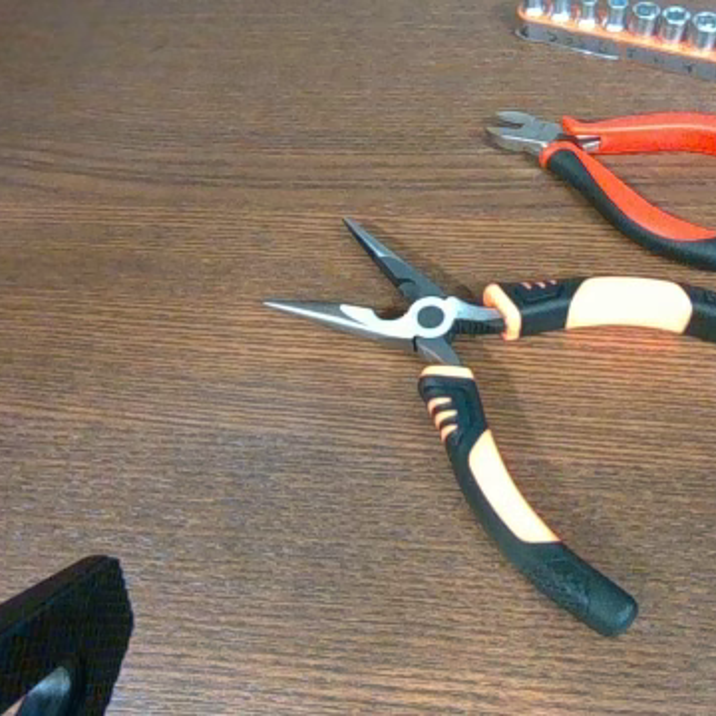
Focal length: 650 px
Do you have the small red cutters in sight?
yes
Where in the image can you see the long-nose pliers?
(x=486, y=321)
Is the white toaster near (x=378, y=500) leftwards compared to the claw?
not visible
